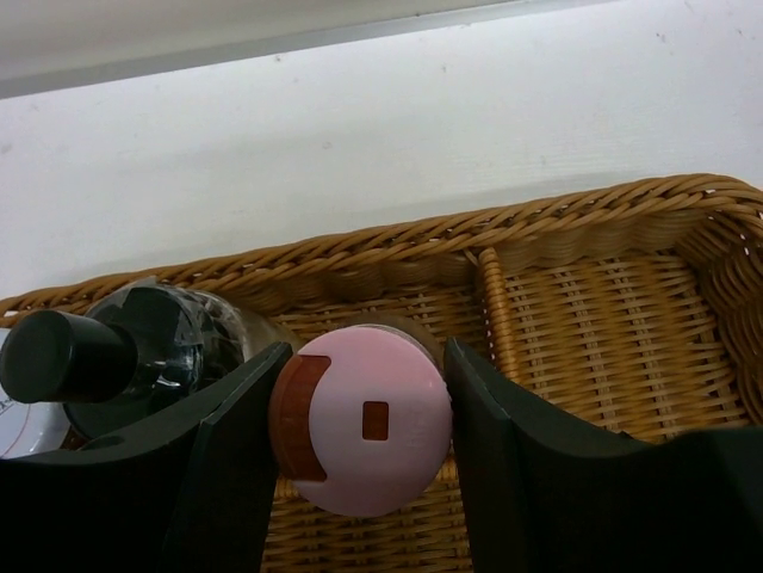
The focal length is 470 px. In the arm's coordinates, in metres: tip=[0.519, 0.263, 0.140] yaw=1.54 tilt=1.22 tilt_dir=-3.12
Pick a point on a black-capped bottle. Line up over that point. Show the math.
Black-capped bottle: at (72, 352)
Spot straight below the gripper: (367, 351)
Offset right in the image ~ -0.070 m
Offset up in the image ~ -0.005 m
Image right, in the arm's axes = (cos(yaw), sin(yaw)) = (cos(1.54), sin(1.54)) = (0.031, 1.000)
Image up, in the arm's axes = (-sin(yaw), cos(yaw)) = (-1.000, 0.031)
Move = offset right * image right + offset up * image up = -0.070 * (0.031, 1.000) + (-0.005) * (-1.000, 0.031) = (0.003, -0.070) m
Target = tip + move = (0.519, 0.263) + (0.003, -0.070) = (0.522, 0.193) m
Length of the move = sqrt(0.003**2 + (-0.070)**2) = 0.070 m
Lined up before moving (within 0.02 m)? 0.070 >= 0.02, so no
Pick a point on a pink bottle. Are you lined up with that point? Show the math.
Pink bottle: at (364, 424)
Spot straight below the gripper: (367, 351)
Offset right in the image ~ 0.005 m
Offset up in the image ~ -0.024 m
Image right, in the arm's axes = (cos(yaw), sin(yaw)) = (cos(1.54), sin(1.54)) = (0.031, 1.000)
Image up, in the arm's axes = (-sin(yaw), cos(yaw)) = (-1.000, 0.031)
Move = offset right * image right + offset up * image up = 0.005 * (0.031, 1.000) + (-0.024) * (-1.000, 0.031) = (0.024, 0.004) m
Target = tip + move = (0.519, 0.263) + (0.024, 0.004) = (0.543, 0.267) m
Length of the move = sqrt(0.024**2 + 0.004**2) = 0.024 m
Lined up (within 0.02 m)? 0.024 >= 0.02, so no
